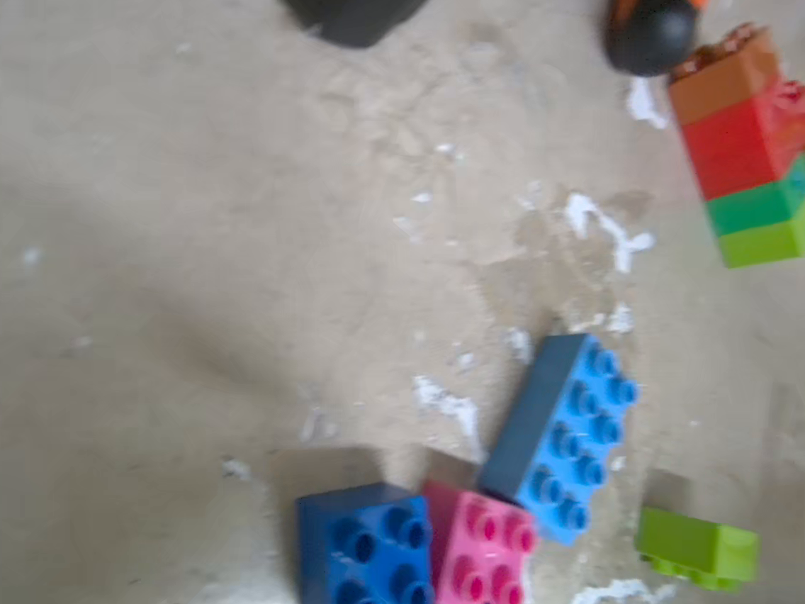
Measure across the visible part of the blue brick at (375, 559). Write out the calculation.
True span ≈ 3.7 cm
Edge pixels: (297, 574), (430, 550)
Apparent span = √((430 - 297)² + (574 - 550)²) = 135 px
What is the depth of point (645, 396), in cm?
21.8
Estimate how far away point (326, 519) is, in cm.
12.1
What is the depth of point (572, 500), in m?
0.160
